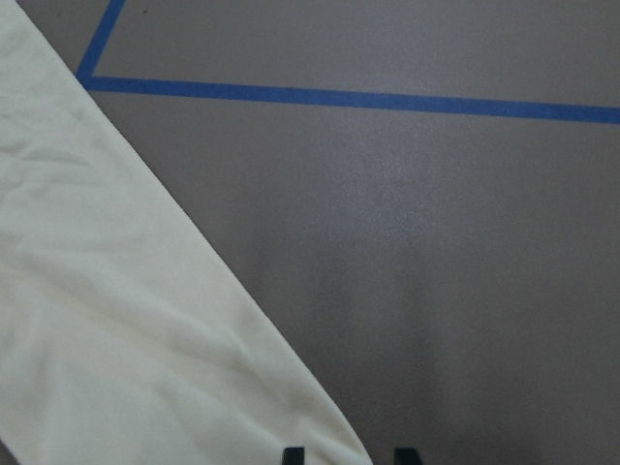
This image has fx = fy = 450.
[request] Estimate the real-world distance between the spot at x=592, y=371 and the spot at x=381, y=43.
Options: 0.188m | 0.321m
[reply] 0.188m
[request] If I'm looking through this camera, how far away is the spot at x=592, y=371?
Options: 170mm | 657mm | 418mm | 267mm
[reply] 170mm
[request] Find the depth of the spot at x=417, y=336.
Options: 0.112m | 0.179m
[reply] 0.179m
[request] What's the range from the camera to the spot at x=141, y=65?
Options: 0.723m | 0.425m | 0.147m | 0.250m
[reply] 0.250m
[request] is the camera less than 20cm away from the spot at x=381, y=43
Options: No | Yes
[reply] No
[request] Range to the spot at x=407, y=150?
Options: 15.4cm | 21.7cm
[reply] 21.7cm
